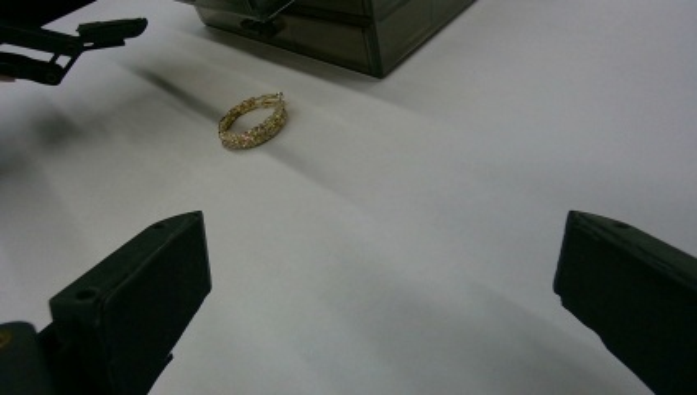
Q: Relative to the camera, is point column 398, row 300 nearer than point column 406, row 152? Answer yes or no.
A: yes
Q: Give an estimate of the distance between point column 594, row 211 and point column 398, row 300. In mm, please.
A: 83 millimetres
Q: Give me the range from the camera to point column 196, row 188. In mm, please.
A: 197 millimetres
Q: What's the depth to point column 252, row 48, in mm?
A: 297 millimetres
Q: What depth would a depth sensor at the camera report for point column 571, row 28, in mm?
A: 215 millimetres
Q: distance camera point column 594, row 211
In mm, please.
A: 136 millimetres
Q: Give me the range from the camera to point column 260, row 37. In mm, please.
A: 296 millimetres
Q: What is the true 3D distance from point column 571, row 28 to point column 196, row 188, in mm?
A: 241 millimetres
